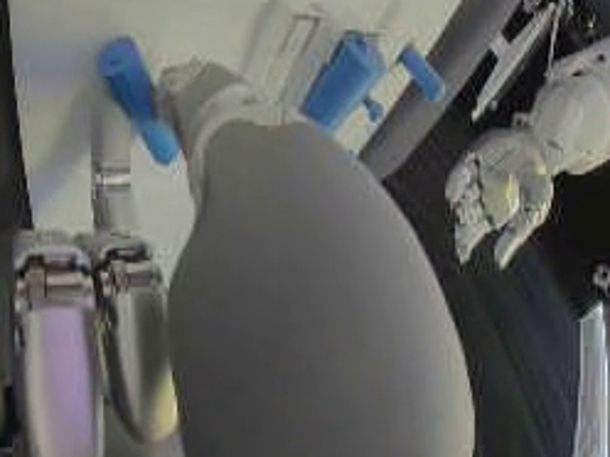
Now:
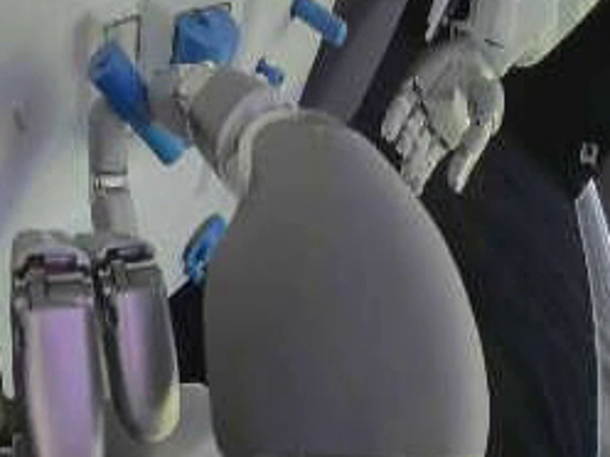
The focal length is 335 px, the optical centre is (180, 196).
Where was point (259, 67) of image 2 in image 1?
[365, 98]
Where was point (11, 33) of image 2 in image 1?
out of view
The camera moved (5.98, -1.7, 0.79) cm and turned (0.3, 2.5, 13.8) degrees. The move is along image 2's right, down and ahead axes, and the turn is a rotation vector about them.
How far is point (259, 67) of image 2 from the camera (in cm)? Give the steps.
Same point in image 1: (365, 98)
Lens distortion: too large to triangulate
Depth ≈ 24.3 cm
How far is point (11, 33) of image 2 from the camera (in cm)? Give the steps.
Same point in image 1: out of view, so can't triangulate
Depth ≈ 11.4 cm
